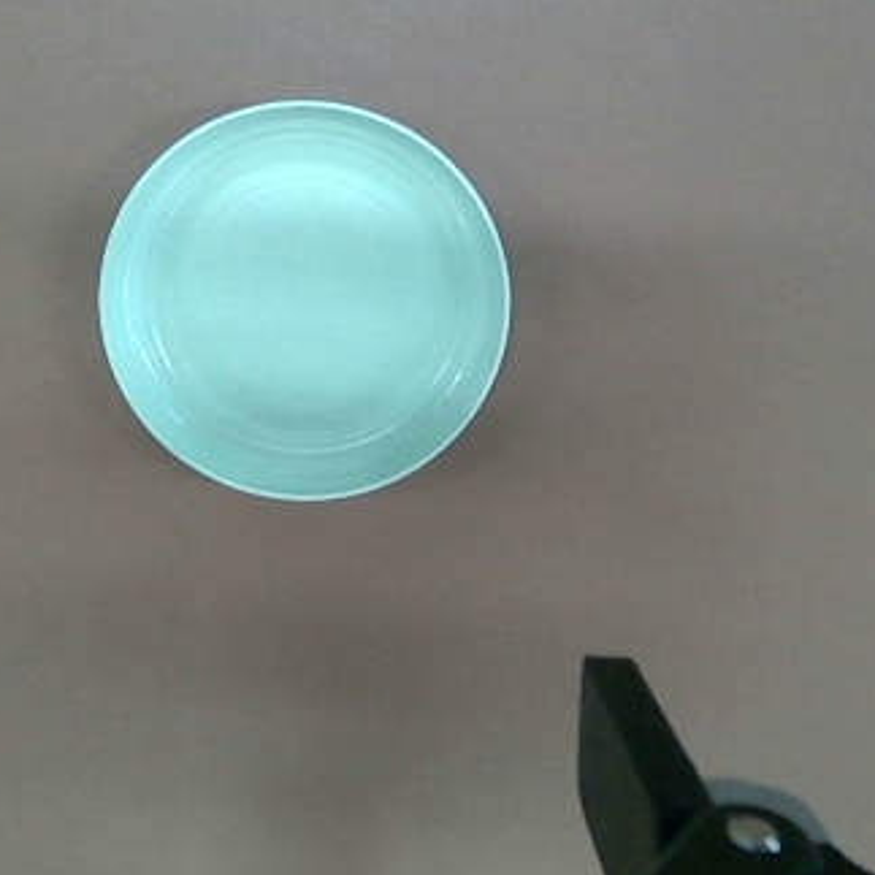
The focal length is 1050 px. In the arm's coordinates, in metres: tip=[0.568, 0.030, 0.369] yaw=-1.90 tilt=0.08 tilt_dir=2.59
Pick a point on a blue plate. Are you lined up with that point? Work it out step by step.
Blue plate: at (307, 272)
Where the gripper would land: (336, 282)
Error right in the image ≈ -0.015 m
Error up in the image ≈ 0.006 m
Image right, in the arm's axes = (cos(yaw), sin(yaw)) = (cos(-1.90), sin(-1.90)) = (-0.323, -0.946)
Image up, in the arm's axes = (-sin(yaw), cos(yaw)) = (0.946, -0.323)
Move = error right · image right + error up · image up = -0.015 · (-0.323, -0.946) + 0.006 · (0.946, -0.323) = (0.011, 0.012) m
Goal = tip + move = (0.568, 0.030) + (0.011, 0.012) = (0.579, 0.042) m
Length of the move = √(0.011² + 0.012²) = 0.016 m
Lined up (within 0.02 m)? 0.016 < 0.02, so yes
